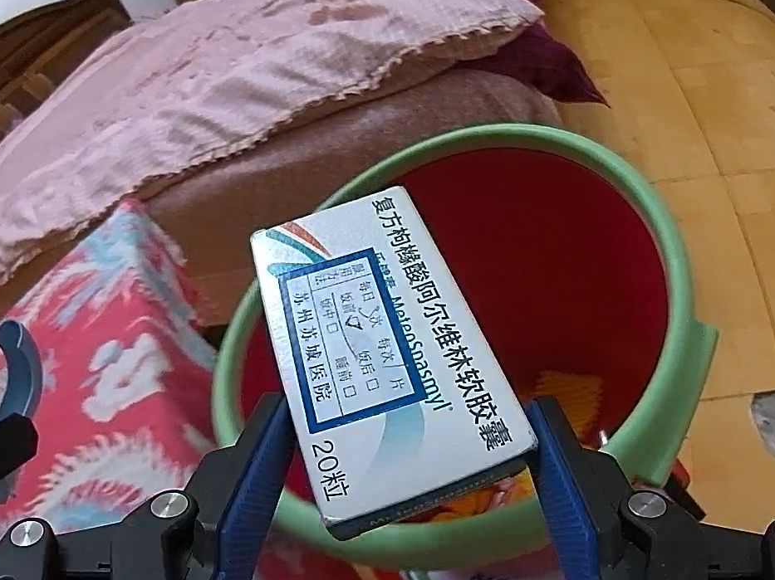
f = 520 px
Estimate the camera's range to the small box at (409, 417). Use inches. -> The camera is 4.2 in from the small box at (409, 417).
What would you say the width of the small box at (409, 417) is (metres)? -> Probably around 0.048 m.
